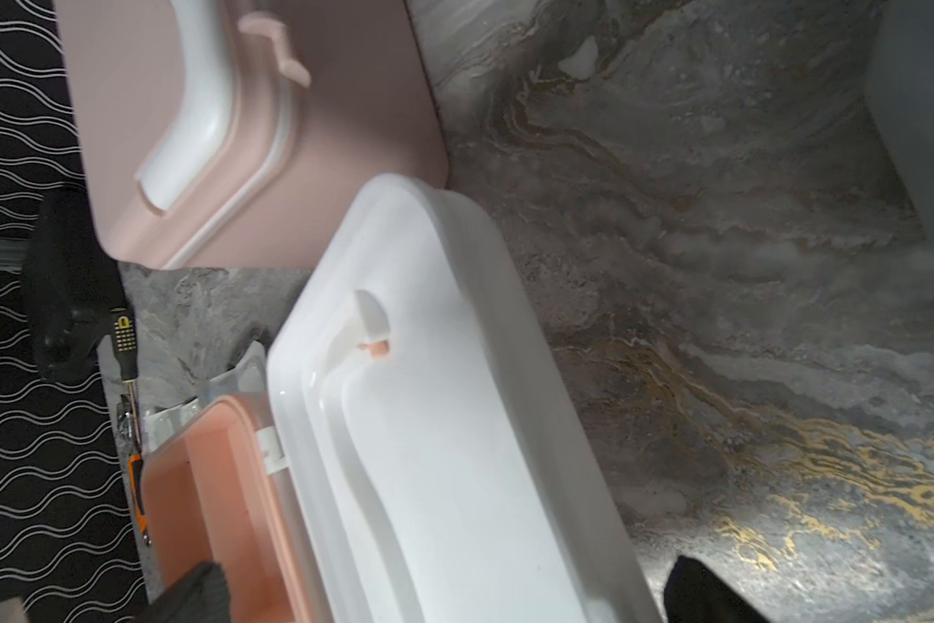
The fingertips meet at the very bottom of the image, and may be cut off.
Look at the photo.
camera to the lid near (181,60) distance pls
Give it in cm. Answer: 17.8
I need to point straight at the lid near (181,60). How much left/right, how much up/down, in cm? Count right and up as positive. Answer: -10.9, 9.9
